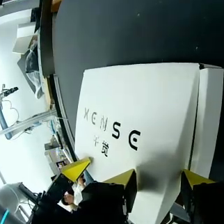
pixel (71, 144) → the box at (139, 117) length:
138 centimetres
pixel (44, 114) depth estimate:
143 centimetres
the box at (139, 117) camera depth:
12 centimetres
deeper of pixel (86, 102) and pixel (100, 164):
pixel (86, 102)
